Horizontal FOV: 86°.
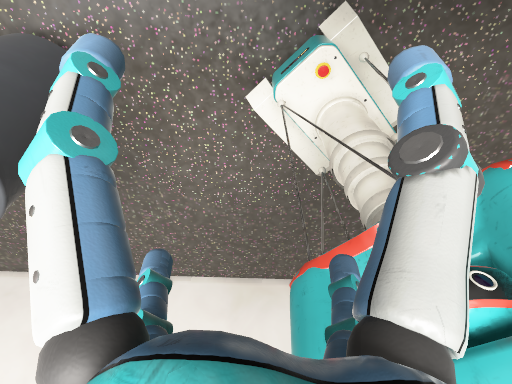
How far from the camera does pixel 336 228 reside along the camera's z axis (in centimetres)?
159.5

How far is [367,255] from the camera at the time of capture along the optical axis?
0.432 metres

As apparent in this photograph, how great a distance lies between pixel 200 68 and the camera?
107.2 cm

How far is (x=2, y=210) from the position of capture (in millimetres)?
724

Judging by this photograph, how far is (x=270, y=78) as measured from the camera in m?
1.092

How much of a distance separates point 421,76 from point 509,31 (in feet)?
4.468

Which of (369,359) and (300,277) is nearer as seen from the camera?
(369,359)

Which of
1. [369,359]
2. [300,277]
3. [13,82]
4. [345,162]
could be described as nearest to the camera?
[369,359]

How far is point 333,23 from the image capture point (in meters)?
0.886

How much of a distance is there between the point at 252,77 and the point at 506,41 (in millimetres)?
933

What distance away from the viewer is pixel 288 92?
0.889 meters

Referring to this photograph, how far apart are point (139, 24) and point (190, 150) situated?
519 millimetres

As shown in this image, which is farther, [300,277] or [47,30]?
[47,30]

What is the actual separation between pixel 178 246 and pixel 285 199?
2.426ft

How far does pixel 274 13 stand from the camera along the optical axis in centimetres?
96.0

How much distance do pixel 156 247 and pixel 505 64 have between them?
1.891 metres

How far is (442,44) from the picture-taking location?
3.323 feet

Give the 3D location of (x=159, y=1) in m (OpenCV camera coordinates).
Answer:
(-0.329, -0.649, 0.942)

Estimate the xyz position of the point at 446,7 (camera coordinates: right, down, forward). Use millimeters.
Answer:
(650, -630, 944)

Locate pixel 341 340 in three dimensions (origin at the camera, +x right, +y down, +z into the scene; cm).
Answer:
(3.2, 5.5, 10.3)

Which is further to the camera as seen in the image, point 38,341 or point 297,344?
point 297,344

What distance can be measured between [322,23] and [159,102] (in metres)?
0.693

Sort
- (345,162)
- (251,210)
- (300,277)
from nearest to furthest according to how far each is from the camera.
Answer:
1. (300,277)
2. (345,162)
3. (251,210)
